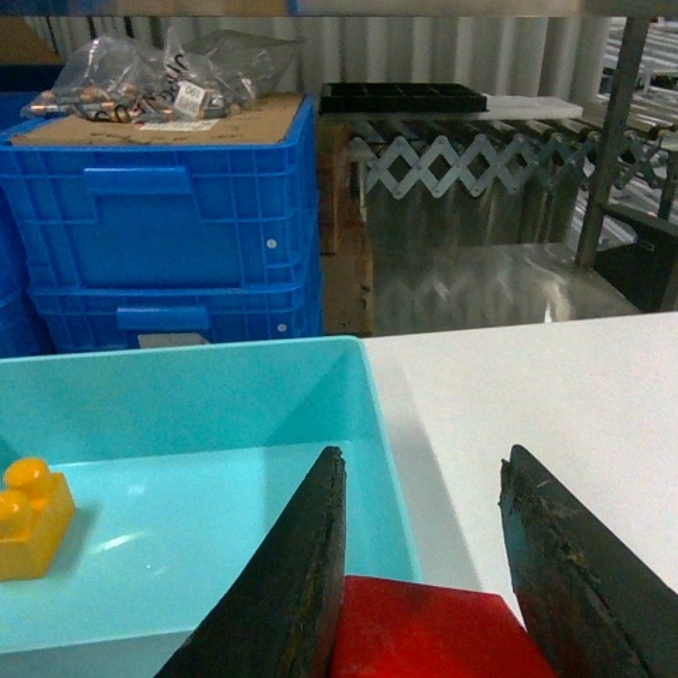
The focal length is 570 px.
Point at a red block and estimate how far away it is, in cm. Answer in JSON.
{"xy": [424, 633], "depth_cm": 7.7}
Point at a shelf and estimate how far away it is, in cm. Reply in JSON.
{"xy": [610, 141], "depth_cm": 130.7}
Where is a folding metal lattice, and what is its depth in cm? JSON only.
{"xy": [473, 157], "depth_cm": 153.3}
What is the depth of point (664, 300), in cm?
114.0
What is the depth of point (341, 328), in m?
1.161
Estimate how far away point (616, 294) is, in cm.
135.0
